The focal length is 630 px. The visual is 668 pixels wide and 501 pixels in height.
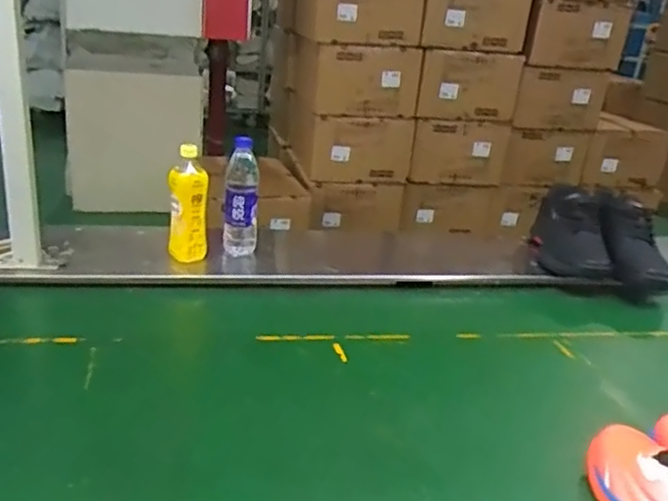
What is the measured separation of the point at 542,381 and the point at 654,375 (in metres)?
0.201

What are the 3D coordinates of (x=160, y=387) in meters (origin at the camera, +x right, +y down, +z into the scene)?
(-0.294, 0.232, 1.048)

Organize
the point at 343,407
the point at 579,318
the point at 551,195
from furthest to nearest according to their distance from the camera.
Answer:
the point at 551,195 > the point at 579,318 > the point at 343,407

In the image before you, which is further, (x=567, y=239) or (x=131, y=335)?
(x=567, y=239)

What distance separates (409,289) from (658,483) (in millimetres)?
626

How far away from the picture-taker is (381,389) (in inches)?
34.89

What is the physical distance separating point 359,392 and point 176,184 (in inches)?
20.87

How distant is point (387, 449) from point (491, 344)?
0.371 m

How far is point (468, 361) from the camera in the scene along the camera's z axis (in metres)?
1.032

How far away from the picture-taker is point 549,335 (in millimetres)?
1122

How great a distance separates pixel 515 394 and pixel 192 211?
64.4cm

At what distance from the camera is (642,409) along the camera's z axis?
1002 millimetres

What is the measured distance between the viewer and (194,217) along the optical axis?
1.180 meters

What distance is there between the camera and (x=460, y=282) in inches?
51.98

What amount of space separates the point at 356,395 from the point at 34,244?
2.167ft

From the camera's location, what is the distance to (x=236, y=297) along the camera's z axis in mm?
1146

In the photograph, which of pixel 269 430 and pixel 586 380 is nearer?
pixel 269 430

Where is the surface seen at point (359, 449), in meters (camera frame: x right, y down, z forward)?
(0.030, 0.243, 0.769)

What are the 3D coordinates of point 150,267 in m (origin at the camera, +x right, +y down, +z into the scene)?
(-0.335, 0.030, 1.126)

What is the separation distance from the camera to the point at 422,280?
1277 millimetres

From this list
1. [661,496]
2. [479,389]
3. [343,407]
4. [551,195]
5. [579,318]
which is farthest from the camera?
[551,195]

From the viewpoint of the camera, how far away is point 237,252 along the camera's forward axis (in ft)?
4.104

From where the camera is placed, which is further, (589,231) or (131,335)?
(589,231)
